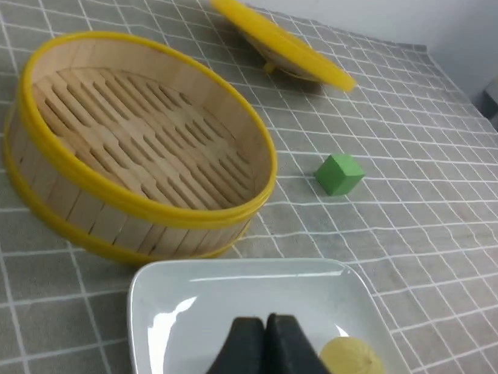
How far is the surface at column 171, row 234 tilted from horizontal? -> 88 deg
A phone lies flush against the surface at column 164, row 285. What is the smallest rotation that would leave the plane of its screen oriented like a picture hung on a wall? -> 59 deg
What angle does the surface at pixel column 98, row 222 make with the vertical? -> 2 deg
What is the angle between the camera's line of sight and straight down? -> 54 deg
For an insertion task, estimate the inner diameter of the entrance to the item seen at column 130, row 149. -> 0.208 m
